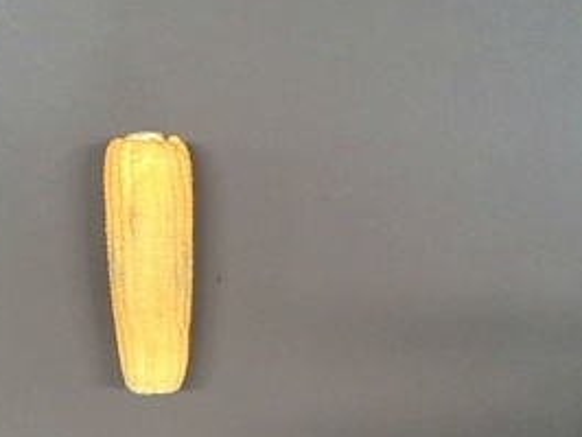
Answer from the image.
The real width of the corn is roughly 4.8 centimetres.
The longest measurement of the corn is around 15.3 centimetres.
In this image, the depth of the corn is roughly 47.3 centimetres.
